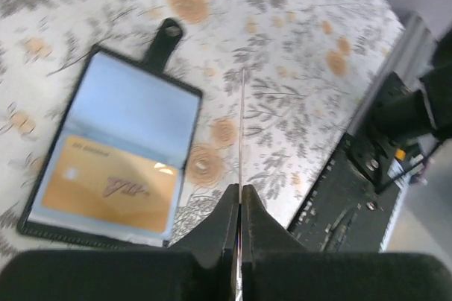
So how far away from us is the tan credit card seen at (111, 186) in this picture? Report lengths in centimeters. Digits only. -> 23.4
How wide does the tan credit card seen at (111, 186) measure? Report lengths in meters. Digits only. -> 0.053
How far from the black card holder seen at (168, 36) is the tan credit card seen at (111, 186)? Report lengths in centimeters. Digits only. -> 13.7
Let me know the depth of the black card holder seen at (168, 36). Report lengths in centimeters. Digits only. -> 27.8
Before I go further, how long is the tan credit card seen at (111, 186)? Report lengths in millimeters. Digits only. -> 85
